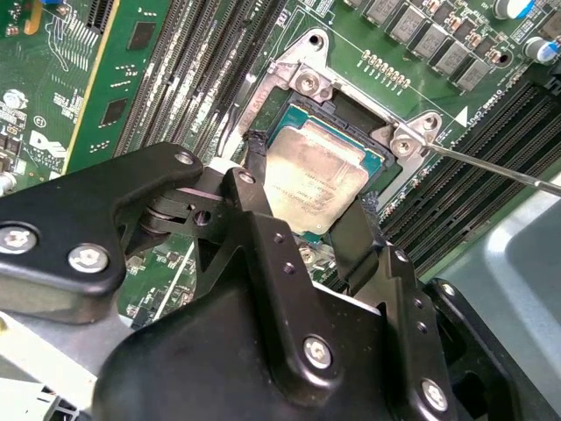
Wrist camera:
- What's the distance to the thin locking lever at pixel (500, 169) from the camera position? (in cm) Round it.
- 11 cm
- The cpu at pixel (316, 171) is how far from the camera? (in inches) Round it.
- 6 in
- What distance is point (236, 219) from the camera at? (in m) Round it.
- 0.10 m
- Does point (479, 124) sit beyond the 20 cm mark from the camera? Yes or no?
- no
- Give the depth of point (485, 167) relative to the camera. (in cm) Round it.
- 11 cm
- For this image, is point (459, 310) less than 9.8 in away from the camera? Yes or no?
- yes
